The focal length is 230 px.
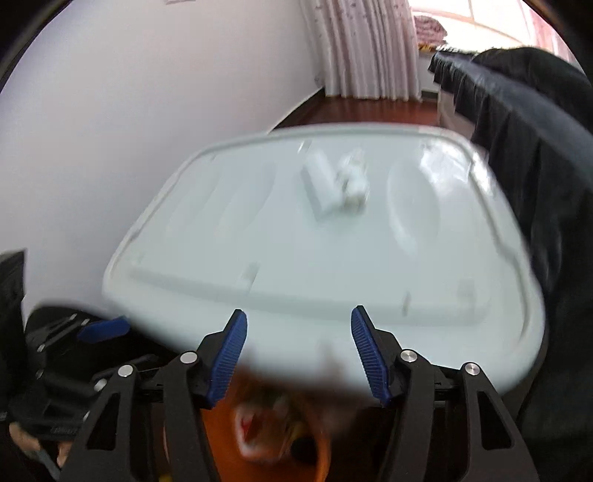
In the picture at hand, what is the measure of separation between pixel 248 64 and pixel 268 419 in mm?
1374

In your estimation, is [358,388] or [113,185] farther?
[113,185]

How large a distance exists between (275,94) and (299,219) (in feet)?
4.05

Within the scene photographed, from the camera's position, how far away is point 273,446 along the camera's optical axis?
0.31 m

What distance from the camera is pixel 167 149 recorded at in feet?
2.07

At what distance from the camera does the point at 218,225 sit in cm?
31.0

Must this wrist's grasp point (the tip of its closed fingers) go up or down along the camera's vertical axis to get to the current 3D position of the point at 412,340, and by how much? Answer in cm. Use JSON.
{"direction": "down", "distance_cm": 3.3}

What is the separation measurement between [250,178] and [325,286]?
0.805ft

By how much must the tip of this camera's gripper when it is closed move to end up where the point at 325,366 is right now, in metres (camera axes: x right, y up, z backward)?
(0.021, -0.051, -0.038)

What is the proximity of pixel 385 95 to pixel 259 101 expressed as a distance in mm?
1140

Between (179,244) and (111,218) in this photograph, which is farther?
(111,218)

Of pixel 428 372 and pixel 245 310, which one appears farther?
pixel 245 310

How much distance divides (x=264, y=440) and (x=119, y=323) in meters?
0.33

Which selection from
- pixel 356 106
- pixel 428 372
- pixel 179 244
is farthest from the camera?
pixel 356 106

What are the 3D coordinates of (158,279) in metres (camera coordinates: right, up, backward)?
(-0.196, -0.031, -0.274)

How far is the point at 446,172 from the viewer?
275mm

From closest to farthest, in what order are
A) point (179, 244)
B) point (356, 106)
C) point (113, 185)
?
1. point (179, 244)
2. point (113, 185)
3. point (356, 106)

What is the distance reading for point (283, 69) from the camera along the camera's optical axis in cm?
108.3

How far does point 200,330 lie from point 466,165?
44.5cm

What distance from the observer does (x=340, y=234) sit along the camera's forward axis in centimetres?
25.1

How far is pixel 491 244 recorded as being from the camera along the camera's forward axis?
0.19m

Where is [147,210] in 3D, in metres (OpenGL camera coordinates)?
(-0.320, 0.098, -0.398)

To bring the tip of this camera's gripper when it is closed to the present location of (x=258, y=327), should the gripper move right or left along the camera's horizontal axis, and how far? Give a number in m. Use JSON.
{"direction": "left", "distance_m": 0.039}

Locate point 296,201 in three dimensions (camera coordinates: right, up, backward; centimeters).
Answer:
(-0.3, 7.5, -30.2)

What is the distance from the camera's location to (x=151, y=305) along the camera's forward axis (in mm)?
246

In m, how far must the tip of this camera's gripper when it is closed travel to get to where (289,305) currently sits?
0.08

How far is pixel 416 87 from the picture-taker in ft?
4.13
